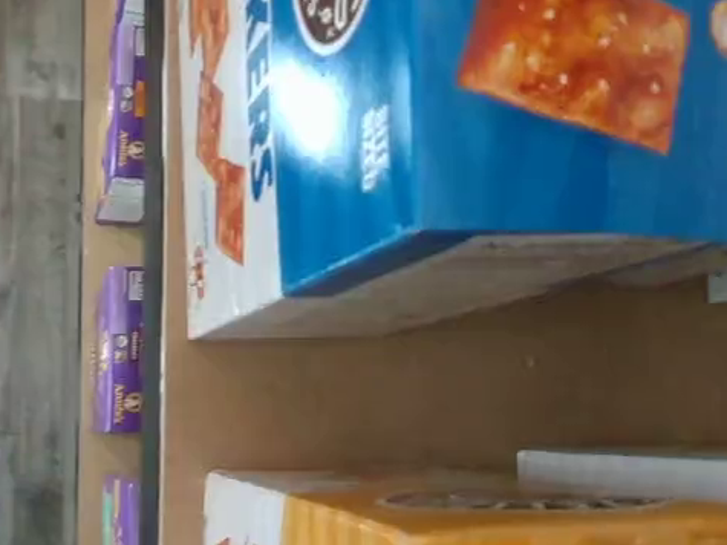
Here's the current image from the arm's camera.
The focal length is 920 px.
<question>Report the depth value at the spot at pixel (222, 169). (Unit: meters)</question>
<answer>0.261</answer>
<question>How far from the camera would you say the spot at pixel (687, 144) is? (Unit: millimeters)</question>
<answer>142</answer>
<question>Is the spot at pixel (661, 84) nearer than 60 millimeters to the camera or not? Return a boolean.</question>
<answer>false</answer>
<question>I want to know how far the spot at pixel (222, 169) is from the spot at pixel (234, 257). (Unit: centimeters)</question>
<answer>2.9</answer>
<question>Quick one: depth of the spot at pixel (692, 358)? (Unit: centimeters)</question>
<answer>39.4</answer>
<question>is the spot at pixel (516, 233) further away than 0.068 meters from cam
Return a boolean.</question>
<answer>true</answer>
